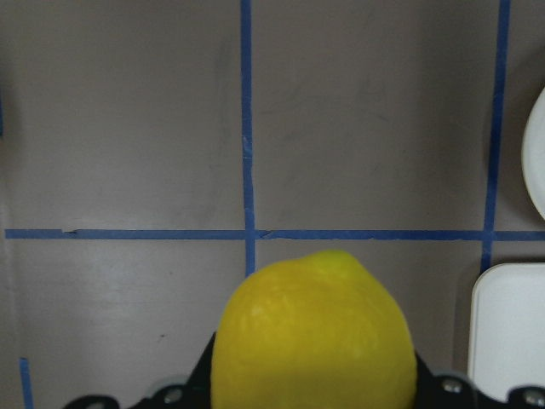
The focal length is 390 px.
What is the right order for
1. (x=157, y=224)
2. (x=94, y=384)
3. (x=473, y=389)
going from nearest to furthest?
(x=473, y=389), (x=157, y=224), (x=94, y=384)

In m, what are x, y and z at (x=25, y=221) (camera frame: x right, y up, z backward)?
(-0.255, -0.020, -0.398)

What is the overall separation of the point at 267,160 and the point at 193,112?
0.278 ft

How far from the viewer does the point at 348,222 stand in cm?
39.4

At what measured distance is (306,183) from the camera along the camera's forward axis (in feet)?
1.273

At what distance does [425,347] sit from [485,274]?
3.86 inches

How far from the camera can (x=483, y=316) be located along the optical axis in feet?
1.327

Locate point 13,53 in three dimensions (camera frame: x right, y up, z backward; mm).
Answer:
(-252, 141, -371)

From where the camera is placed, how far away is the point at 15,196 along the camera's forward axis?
1.291 feet

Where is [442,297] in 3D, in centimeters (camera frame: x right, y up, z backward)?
(17.0, -9.9, -40.5)

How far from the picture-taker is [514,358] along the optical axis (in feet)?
1.351

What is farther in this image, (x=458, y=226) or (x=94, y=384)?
(x=94, y=384)

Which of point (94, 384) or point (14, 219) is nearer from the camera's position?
point (14, 219)

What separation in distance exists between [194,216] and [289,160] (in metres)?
0.110

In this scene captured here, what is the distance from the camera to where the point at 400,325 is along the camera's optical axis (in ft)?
0.435

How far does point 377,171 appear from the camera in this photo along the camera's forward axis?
385mm

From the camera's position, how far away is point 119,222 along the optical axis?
0.397m

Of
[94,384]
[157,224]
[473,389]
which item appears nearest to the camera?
[473,389]

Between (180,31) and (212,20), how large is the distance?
0.032 meters

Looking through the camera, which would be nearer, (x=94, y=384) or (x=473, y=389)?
(x=473, y=389)

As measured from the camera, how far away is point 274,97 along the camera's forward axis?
37.5 centimetres

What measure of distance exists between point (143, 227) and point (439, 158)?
301 millimetres
